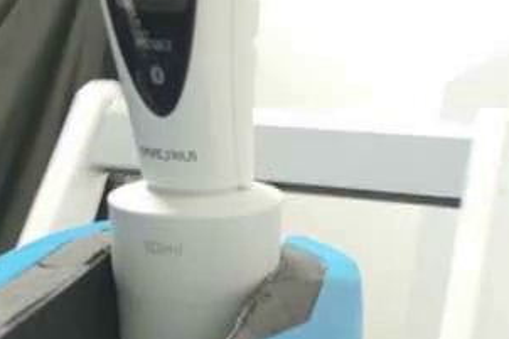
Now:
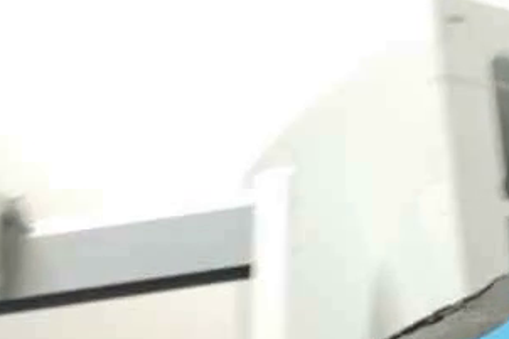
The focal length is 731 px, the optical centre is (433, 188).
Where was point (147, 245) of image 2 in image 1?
[373, 156]
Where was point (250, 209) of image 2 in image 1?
[467, 144]
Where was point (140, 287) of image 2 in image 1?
[360, 191]
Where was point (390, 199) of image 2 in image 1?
out of view
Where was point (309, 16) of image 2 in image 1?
out of view
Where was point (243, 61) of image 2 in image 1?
out of view
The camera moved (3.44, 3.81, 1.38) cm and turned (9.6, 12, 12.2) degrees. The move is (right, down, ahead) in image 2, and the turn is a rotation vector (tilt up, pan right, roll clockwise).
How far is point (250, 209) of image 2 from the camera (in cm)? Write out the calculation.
In image 1: (467, 144)
Lens distortion: small
With the camera's turn undone = (467, 144) rotated by (-9.6, -12, -12.2) degrees = (316, 277)
Disparity in y = 277 − 209 = 68 px
Pixels from centre = 277 − 188 = 89 px
Depth = (focal length × move down − pixels from centre × move ahead) / disparity = (731 × 3.81 − 89 × 1.38) / 68 = (2785.11 − 122.82) / 68 = 2662.29 / 68 = 39.2 cm
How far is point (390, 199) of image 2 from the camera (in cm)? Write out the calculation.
In image 1: out of view, so can't triangulate
Estimated depth ≈ 43.2 cm
